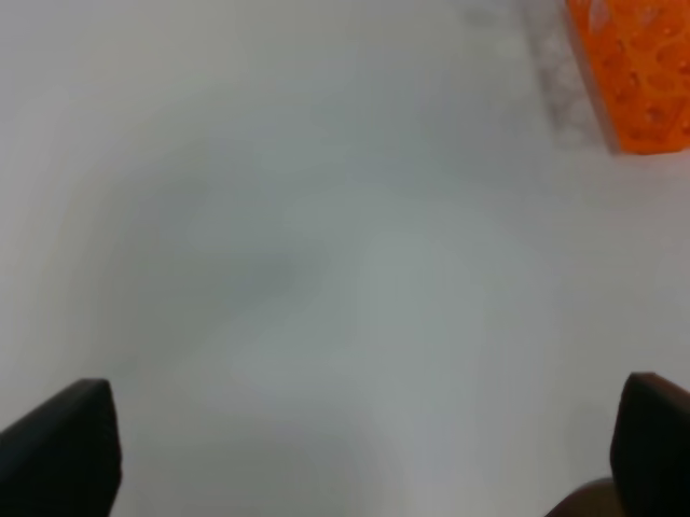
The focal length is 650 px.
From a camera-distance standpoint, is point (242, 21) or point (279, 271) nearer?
point (279, 271)

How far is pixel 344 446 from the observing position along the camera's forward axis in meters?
0.32

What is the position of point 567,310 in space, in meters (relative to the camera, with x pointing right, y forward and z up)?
(0.118, 0.358, -0.026)

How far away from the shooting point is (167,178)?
408 millimetres

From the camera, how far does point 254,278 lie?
0.37 m

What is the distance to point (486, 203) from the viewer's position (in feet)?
1.31

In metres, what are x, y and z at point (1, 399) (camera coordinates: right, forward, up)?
(-0.175, 0.329, -0.068)

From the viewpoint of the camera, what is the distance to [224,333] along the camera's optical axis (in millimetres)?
349

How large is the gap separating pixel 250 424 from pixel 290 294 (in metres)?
0.08

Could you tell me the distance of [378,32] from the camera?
0.48 meters

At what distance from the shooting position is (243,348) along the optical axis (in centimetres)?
34.5

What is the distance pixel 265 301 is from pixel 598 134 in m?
0.24

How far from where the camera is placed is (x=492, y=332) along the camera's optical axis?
35.1cm

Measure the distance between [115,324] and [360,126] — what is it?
0.651ft

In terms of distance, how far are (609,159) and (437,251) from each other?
0.439ft

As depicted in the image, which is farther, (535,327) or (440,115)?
(440,115)

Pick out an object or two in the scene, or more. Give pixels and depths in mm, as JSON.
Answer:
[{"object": "rack", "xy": [636, 75], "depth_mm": 406}]
